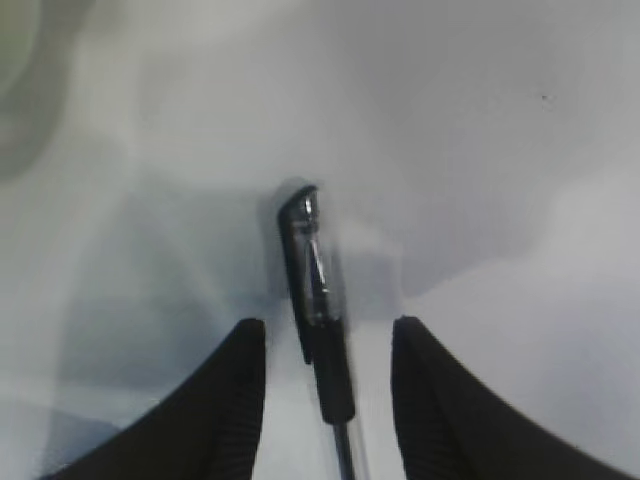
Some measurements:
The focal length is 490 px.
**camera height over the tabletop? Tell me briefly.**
The camera is at 13.4cm.

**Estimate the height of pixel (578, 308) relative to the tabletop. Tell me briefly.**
Its height is 0.0cm.

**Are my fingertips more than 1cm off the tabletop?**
Yes

